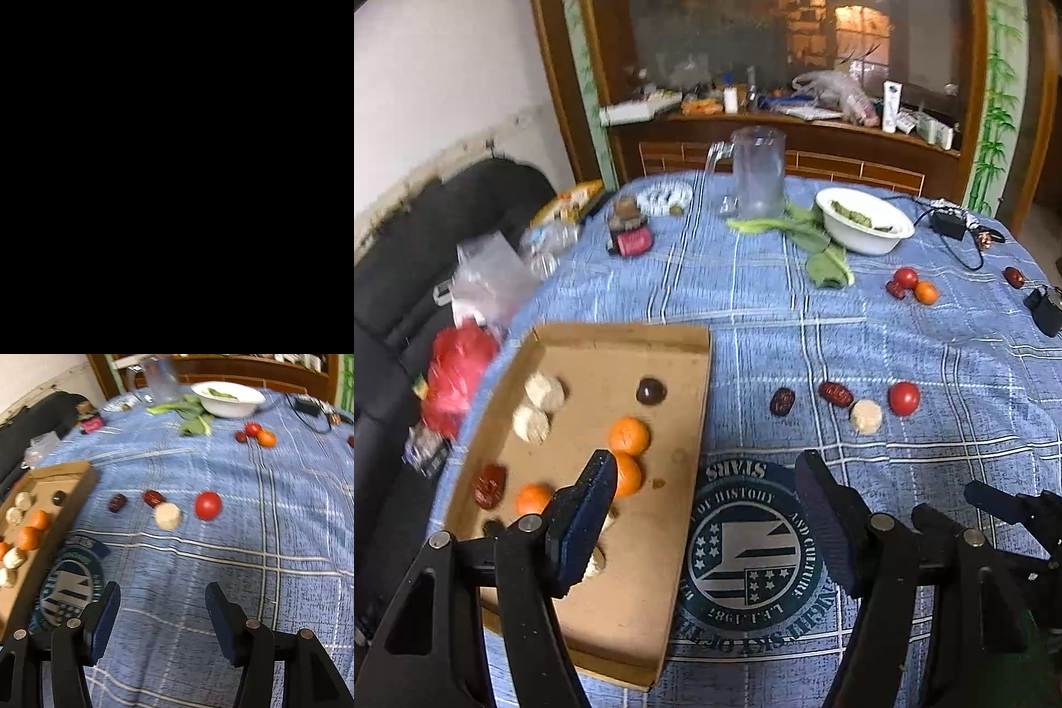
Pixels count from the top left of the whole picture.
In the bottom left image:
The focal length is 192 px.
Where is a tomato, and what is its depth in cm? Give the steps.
Position in the image: (208, 505)
Opposite edges: (208, 491), (208, 521)
Apparent size = 521 - 491 = 30 px
Real size ≈ 3.2 cm
Depth = focal length · real size / apparent size = 192 · 3.2 / 30 = 20.5 cm
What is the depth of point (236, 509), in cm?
20.9
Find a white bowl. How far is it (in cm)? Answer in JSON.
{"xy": [227, 399], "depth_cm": 26.1}
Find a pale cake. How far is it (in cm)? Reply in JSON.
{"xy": [168, 516], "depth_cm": 20.6}
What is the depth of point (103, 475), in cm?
30.5
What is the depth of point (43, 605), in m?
0.20
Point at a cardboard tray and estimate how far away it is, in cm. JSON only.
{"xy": [61, 476], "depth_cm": 32.5}
